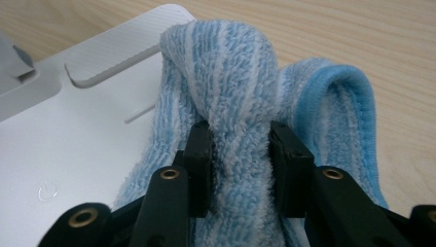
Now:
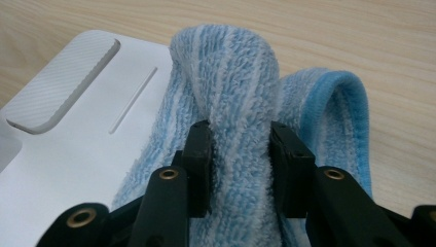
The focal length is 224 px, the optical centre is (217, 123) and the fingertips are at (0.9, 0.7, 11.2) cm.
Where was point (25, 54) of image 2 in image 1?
[62, 12]
